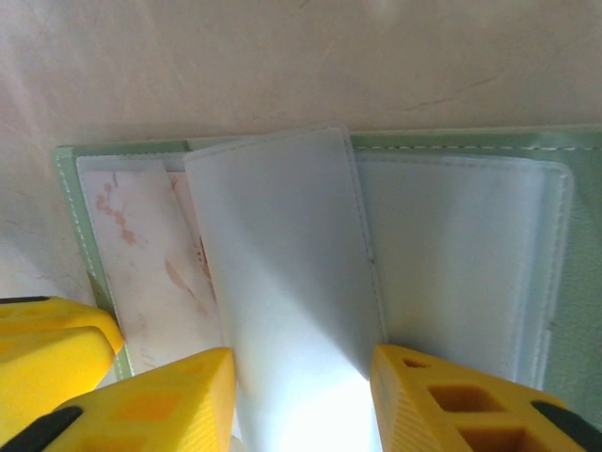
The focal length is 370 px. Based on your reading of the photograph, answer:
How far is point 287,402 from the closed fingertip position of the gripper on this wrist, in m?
0.012

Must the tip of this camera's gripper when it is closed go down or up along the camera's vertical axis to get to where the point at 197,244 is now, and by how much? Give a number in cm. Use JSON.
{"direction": "up", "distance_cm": 3.0}

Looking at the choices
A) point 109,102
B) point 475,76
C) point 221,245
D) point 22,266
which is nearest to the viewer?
point 475,76

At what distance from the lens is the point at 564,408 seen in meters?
0.061

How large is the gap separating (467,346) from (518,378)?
0.036ft

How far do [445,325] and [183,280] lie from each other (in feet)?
0.240

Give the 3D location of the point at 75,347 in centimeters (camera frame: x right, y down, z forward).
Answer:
(-7.0, 3.8, 11.6)

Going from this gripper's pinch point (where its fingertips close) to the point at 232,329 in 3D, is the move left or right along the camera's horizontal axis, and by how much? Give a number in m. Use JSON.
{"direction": "left", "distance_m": 0.018}

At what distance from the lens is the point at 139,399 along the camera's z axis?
0.232ft

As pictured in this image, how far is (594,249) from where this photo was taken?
67 mm

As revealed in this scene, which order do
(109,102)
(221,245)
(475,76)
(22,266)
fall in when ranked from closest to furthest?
(475,76)
(221,245)
(109,102)
(22,266)

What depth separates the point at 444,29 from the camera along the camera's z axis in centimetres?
6.9

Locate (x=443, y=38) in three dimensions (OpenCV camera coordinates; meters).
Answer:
(0.028, -0.036, 0.069)

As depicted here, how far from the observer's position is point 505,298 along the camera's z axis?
0.070 metres

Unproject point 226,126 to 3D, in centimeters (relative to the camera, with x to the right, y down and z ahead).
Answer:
(-1.9, -2.7, 9.9)

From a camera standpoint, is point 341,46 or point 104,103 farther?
point 104,103

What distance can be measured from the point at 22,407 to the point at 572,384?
135mm

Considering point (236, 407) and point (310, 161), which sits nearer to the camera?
point (310, 161)

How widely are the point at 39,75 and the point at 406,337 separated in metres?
0.149

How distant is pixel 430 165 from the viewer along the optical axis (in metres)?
0.073

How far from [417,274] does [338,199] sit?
0.024 metres

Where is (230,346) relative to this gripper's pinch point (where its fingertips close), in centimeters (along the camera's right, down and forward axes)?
(-1.9, -0.3, 0.6)

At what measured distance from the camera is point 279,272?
3.45 inches

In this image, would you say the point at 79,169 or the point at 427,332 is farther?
the point at 79,169

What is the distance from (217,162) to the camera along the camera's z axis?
8.5cm

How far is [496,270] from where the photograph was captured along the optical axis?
6.9cm

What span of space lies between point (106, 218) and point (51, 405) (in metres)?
0.057
